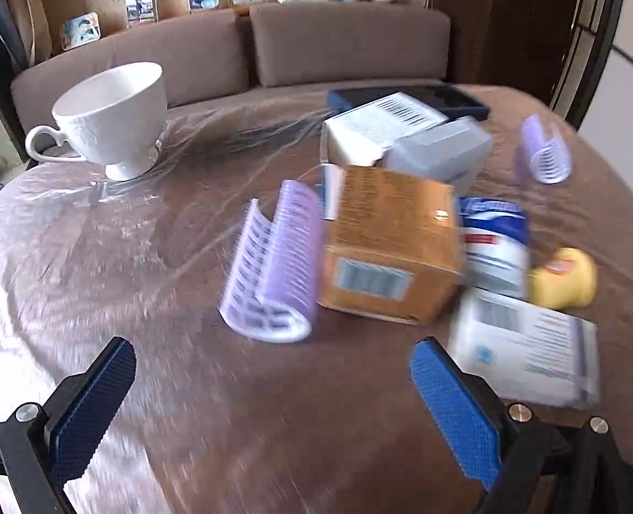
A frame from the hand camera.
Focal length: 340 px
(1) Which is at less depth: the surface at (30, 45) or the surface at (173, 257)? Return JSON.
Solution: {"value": "surface at (173, 257)"}
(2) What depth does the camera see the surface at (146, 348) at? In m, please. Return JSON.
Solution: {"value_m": 0.144}
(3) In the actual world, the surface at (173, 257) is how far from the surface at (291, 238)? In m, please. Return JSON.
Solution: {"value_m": 0.079}
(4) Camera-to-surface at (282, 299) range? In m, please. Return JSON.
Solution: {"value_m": 0.127}
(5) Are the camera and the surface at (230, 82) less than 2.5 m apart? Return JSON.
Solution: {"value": true}
